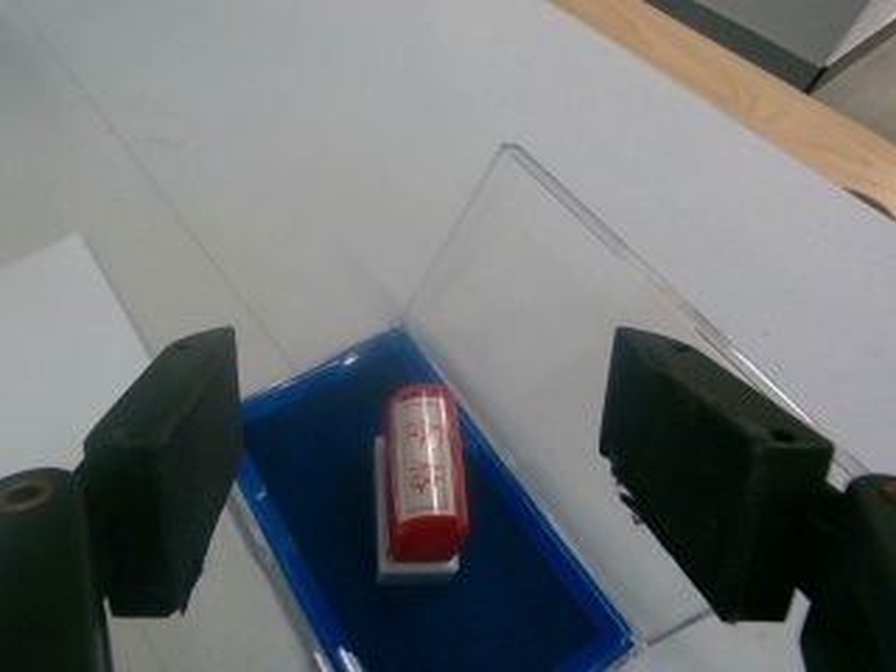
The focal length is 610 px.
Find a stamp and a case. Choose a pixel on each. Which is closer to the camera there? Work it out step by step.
Stamp: pixel (421, 469), depth: about 15.7 cm
Case: pixel (323, 474), depth: about 20.6 cm
Comparison: 15.7 < 20.6
Closer to the camera: stamp
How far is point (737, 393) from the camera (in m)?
0.08
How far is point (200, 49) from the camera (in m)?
0.36
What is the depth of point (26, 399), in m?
0.23
